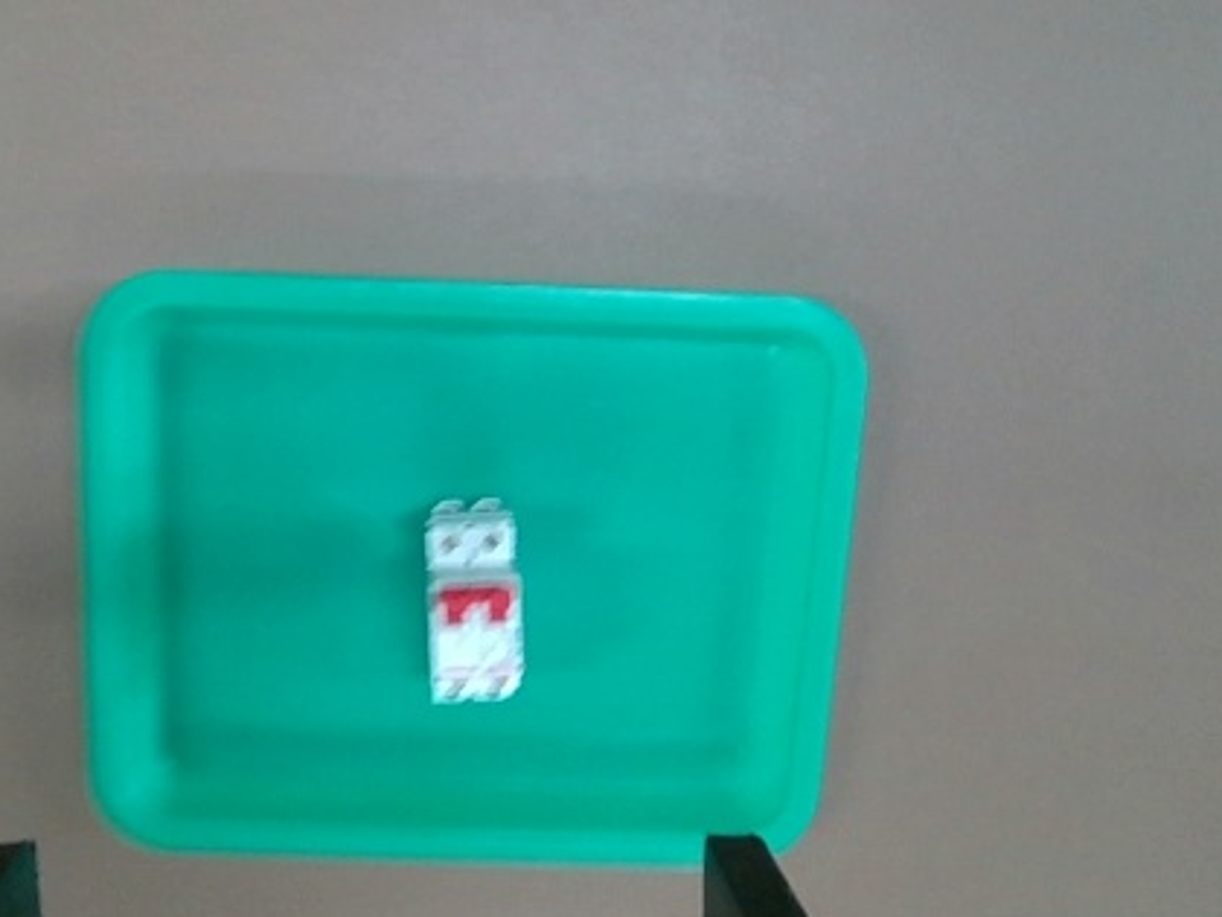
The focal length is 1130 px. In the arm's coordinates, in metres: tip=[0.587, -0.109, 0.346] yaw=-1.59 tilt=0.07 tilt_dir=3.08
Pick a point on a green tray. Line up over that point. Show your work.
Green tray: pixel (280, 426)
Spot straight below the gripper: (416, 438)
Offset right in the image: about -0.060 m
Offset up in the image: about 0.007 m
Image right, in the arm's axes = (cos(yaw), sin(yaw)) = (cos(-1.59), sin(-1.59)) = (-0.019, -1.000)
Image up, in the arm's axes = (-sin(yaw), cos(yaw)) = (1.000, -0.019)
Move = offset right * image right + offset up * image up = -0.060 * (-0.019, -1.000) + 0.007 * (1.000, -0.019) = (0.008, 0.060) m
Target = tip + move = (0.587, -0.109) + (0.008, 0.060) = (0.595, -0.049) m
Distance to move = sqrt(0.008^2 + 0.060^2) = 0.061 m
Lined up to begin with (within 0.02 m)? 0.061 >= 0.02, so no
